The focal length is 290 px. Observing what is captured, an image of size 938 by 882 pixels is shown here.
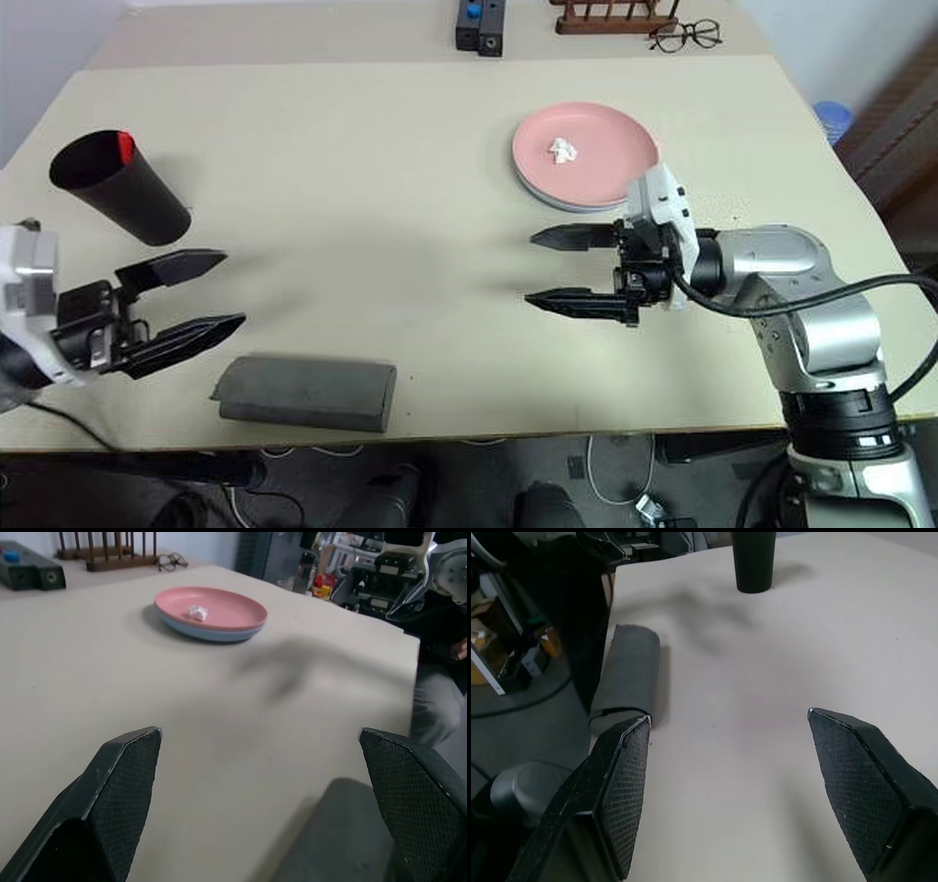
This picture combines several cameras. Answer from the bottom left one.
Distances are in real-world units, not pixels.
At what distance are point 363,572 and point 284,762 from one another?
0.801 ft

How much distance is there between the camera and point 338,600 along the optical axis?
36.3cm

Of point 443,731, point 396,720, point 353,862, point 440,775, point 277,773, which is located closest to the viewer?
point 440,775

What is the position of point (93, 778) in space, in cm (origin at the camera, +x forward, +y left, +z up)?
(6.4, 3.2, -1.6)

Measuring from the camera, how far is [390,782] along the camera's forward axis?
0.083m

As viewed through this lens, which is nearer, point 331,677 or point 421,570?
point 421,570

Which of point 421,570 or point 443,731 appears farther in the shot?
point 443,731

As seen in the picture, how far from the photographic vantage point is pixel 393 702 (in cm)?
41.8

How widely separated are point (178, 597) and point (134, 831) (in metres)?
0.548

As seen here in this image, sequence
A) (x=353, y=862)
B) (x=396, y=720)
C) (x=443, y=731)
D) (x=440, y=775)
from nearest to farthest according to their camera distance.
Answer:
(x=440, y=775) → (x=353, y=862) → (x=396, y=720) → (x=443, y=731)

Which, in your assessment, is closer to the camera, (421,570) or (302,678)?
(421,570)

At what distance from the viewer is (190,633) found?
1.453 feet

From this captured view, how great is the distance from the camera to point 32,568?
1.674 ft

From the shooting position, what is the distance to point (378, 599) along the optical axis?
0.339 m

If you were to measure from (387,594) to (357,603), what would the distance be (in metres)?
0.044

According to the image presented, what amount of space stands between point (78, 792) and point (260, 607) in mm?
539

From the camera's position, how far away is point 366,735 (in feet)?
0.329

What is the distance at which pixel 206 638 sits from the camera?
45.1 cm

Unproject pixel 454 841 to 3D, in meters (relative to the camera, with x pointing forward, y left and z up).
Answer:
(0.060, -0.047, -0.029)

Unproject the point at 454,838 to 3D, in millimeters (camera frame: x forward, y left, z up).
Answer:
(60, -47, -28)

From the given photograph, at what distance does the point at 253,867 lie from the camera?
0.660 feet

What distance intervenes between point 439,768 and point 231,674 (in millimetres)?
345

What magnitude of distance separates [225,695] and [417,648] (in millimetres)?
492
